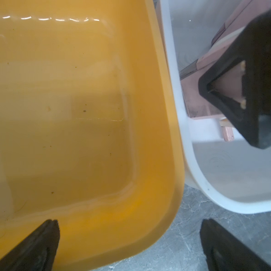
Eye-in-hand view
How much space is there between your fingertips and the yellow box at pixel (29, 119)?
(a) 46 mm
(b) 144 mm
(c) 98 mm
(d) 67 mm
b
